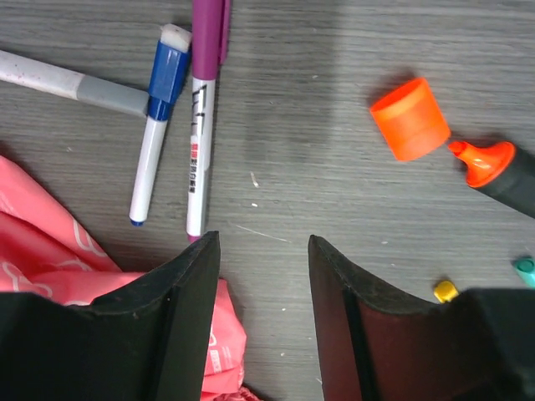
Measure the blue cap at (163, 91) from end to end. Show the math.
Real size ≈ 3.3 cm
Opposite edges: (157, 119), (174, 49)
Size in the image = sqrt((174 - 157)^2 + (119 - 49)^2) = 72 px
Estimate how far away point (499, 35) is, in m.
0.138
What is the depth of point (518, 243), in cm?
20.6
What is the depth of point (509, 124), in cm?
16.0
